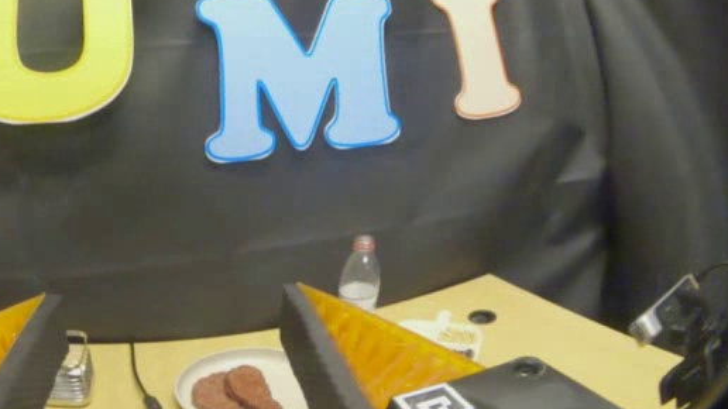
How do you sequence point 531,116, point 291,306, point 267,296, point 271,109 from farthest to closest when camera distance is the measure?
point 531,116, point 267,296, point 271,109, point 291,306

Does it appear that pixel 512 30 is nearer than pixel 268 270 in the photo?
No

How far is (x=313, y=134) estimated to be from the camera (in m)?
0.791

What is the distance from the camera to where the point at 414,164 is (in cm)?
91.8

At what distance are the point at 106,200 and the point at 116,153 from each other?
0.092 metres

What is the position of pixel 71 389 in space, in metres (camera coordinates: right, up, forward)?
(-0.369, -0.340, 0.517)

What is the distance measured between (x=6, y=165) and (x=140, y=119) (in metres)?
0.237

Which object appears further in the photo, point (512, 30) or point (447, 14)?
point (512, 30)

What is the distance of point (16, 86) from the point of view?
507 millimetres

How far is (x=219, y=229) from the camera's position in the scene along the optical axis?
74.9 centimetres

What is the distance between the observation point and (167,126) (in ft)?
2.136

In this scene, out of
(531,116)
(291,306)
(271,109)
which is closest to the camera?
(291,306)

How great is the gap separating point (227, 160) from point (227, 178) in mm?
35

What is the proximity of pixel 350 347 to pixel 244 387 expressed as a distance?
1.906 ft

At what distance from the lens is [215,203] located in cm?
73.0

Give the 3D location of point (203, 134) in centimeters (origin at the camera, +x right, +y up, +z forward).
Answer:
(-25.8, 12.7, 68.7)

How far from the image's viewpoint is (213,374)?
650 mm

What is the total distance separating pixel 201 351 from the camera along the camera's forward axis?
728 mm

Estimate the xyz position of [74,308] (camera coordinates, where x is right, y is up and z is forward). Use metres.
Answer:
(-0.472, -0.235, 0.660)

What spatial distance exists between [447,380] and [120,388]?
0.675 m

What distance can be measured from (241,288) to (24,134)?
49.4 centimetres

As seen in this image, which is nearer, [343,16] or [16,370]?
[16,370]

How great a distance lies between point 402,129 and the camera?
34.93 inches
